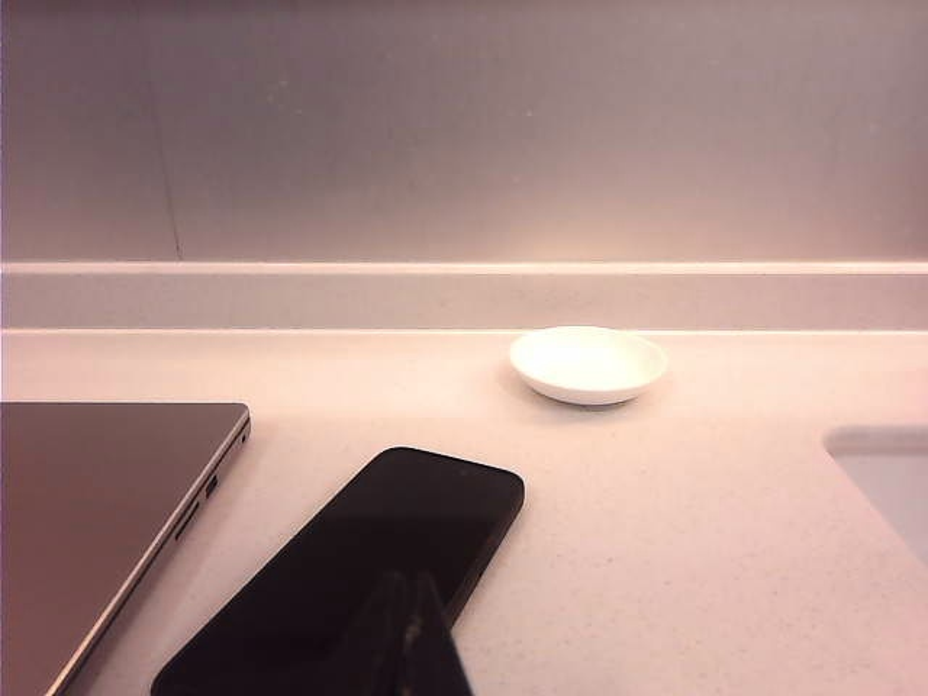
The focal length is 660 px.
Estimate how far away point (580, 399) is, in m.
0.400
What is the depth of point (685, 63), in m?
0.464
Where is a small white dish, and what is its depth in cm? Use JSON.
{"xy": [590, 366], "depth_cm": 45.6}
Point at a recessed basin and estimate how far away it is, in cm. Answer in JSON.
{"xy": [885, 460], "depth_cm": 36.1}
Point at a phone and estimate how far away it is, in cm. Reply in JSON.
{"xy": [421, 511], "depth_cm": 30.0}
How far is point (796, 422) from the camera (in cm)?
39.6
